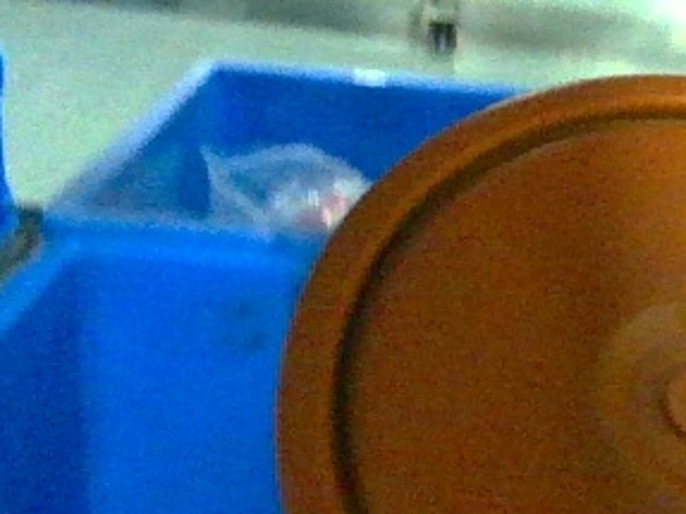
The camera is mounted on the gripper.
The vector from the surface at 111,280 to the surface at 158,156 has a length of 224 millimeters.
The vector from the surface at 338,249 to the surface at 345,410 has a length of 10 millimeters.
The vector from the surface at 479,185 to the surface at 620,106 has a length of 11 millimeters.
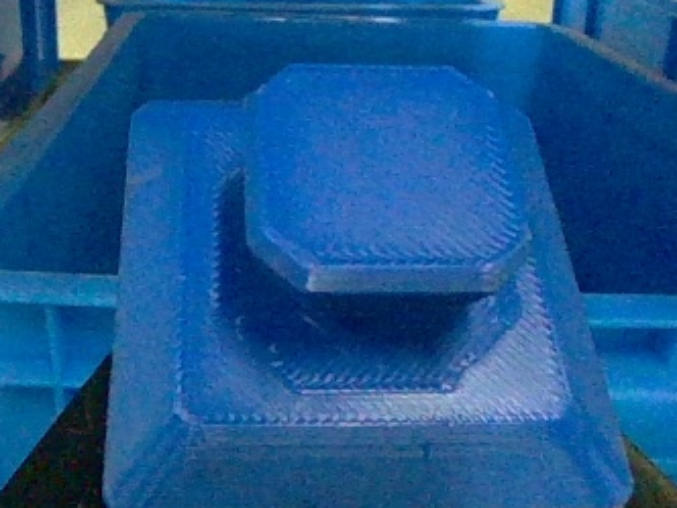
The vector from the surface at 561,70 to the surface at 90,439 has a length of 555 millimeters.
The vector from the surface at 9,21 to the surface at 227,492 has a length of 851 millimeters.
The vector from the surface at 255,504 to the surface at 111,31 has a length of 508 millimeters.
